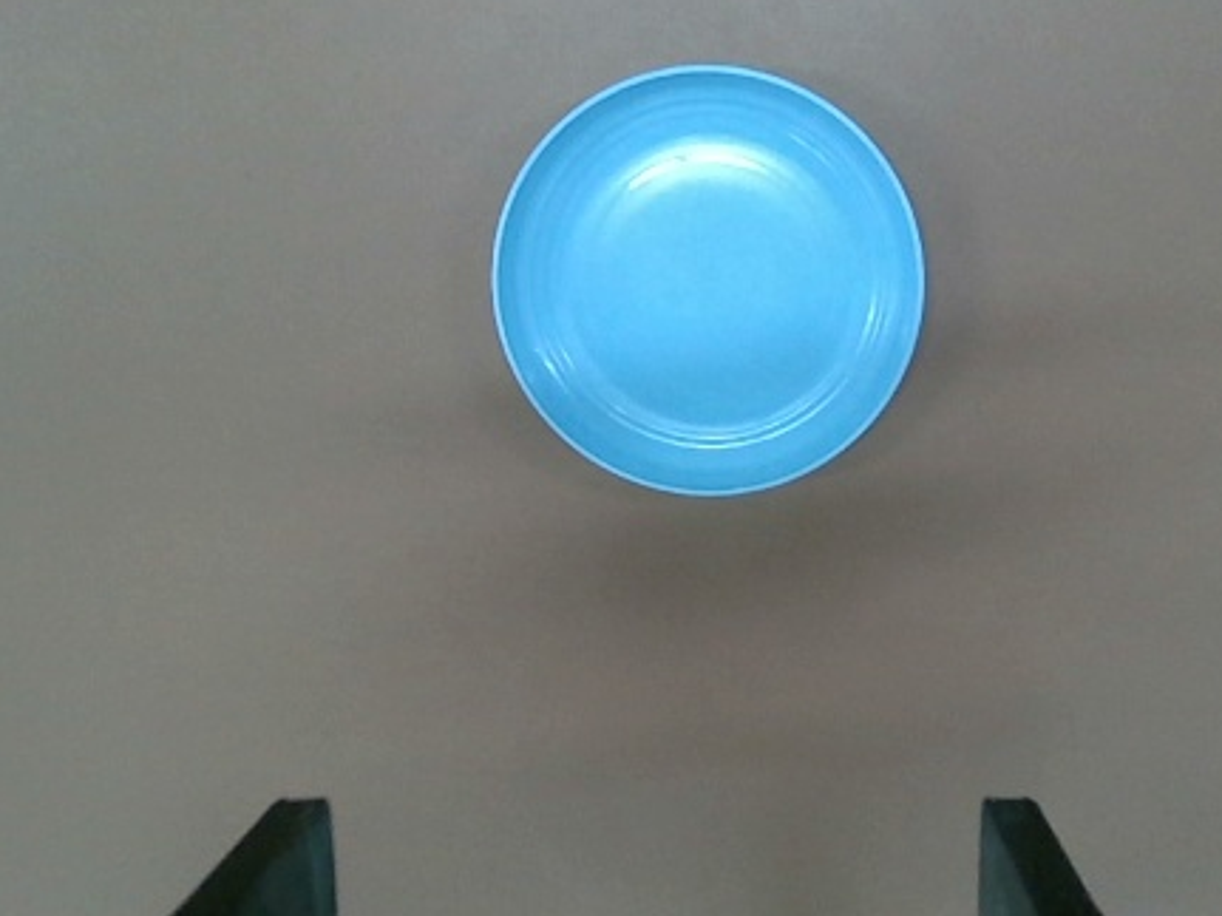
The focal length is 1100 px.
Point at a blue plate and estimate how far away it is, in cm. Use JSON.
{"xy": [710, 245], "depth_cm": 51.4}
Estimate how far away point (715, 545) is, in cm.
55.5
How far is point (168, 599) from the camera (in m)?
0.567
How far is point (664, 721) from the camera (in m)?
0.578
